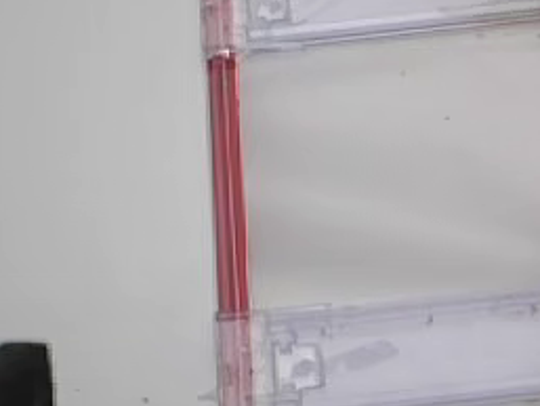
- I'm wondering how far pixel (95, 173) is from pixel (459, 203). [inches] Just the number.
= 4.9
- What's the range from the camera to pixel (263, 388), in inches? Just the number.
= 12.7
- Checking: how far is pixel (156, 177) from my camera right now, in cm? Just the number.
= 35.6
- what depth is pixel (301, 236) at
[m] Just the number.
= 0.342
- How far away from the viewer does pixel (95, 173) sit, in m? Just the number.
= 0.360
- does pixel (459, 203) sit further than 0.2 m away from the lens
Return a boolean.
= true
